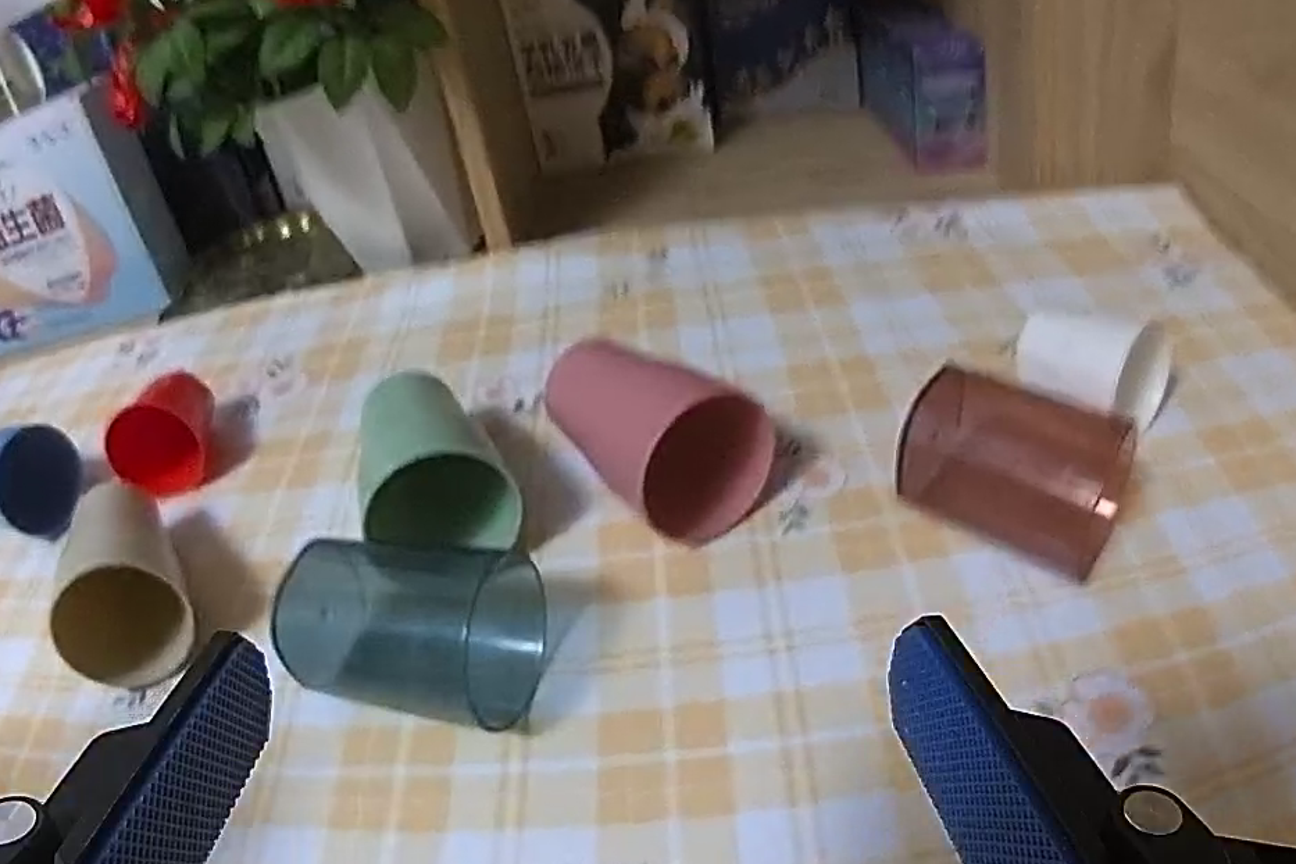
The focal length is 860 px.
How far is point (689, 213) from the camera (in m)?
0.691
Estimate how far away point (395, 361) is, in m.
0.552
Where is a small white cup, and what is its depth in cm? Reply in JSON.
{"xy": [1099, 363], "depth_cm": 34.0}
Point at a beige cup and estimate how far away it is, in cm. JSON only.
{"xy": [118, 620], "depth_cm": 38.3}
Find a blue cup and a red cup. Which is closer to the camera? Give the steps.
Blue cup: pixel (18, 475), depth ≈ 45.6 cm
Red cup: pixel (628, 393), depth ≈ 36.7 cm
Compare the depths: 36.7 < 45.6
Closer to the camera: red cup
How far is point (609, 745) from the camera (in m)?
0.305
